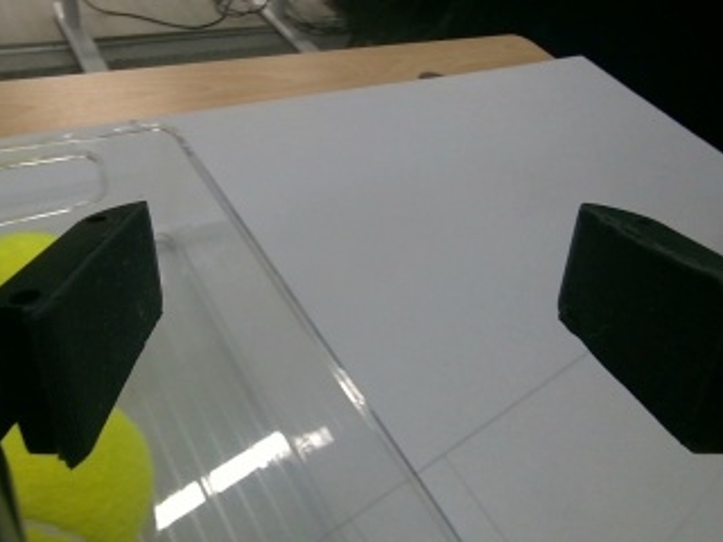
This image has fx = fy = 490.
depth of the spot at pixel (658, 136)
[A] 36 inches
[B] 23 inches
B
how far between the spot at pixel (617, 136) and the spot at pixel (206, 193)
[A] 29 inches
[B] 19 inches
B
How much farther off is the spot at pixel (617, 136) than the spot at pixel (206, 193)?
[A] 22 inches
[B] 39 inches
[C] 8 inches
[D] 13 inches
D
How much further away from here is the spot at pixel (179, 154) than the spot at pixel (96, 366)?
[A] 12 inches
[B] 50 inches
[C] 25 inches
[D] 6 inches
D
